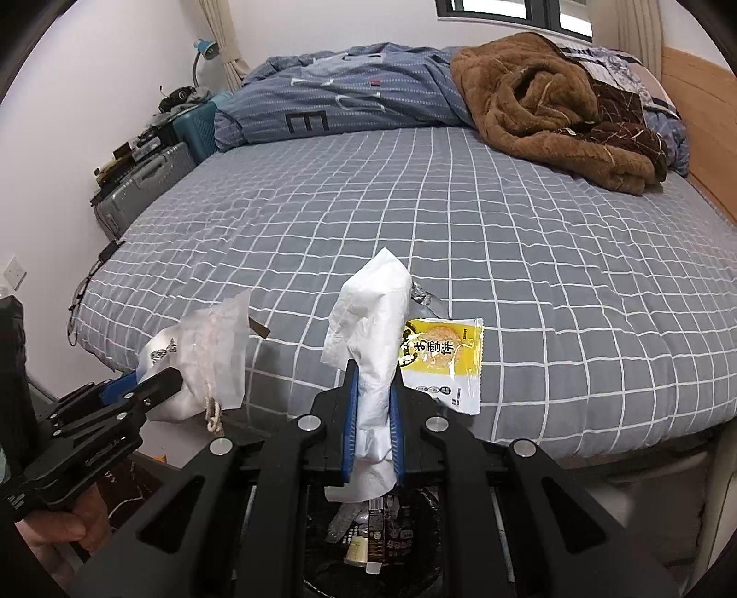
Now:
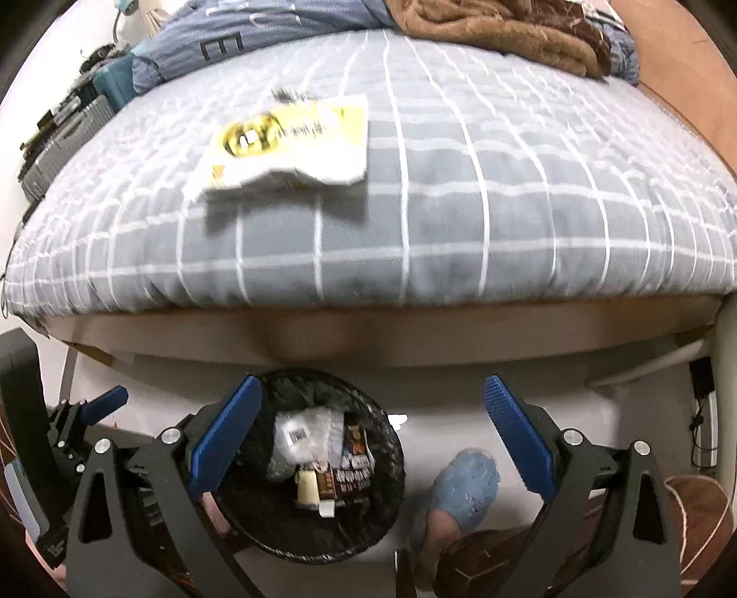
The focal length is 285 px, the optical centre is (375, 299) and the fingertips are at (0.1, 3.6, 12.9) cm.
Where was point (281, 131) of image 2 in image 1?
[418, 343]
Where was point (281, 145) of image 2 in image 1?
[420, 359]
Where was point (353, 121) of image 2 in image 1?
[473, 346]
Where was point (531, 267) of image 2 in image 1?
[563, 448]
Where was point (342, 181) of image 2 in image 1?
[467, 413]
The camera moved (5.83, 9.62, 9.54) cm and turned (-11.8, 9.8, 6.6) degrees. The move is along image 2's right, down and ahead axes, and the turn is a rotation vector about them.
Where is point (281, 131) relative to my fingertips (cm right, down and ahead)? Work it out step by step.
Same point in image 1: (418, 343)
Lens distortion: too large to triangulate
Estimated depth ≈ 15.4 cm
Right of the camera ≈ -6.1 cm
Down from the camera ≈ -11.0 cm
From the fingertips = (right, down, depth) − fingertips = (-6.1, -11.0, 15.4) − (0.1, 3.6, 12.9) = (-6.2, -14.6, 2.5) cm
Is that point where the fingertips would close? no
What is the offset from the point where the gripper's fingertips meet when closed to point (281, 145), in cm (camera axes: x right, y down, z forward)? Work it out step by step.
Same point in image 1: (420, 359)
Lens distortion: too large to triangulate
Estimated depth ≈ 14.9 cm
Right of the camera ≈ -5.7 cm
Down from the camera ≈ -9.5 cm
From the fingertips = (right, down, depth) − fingertips = (-5.7, -9.5, 14.9) − (0.1, 3.6, 12.9) = (-5.8, -13.1, 2.0) cm
Is that point where the fingertips would close? no
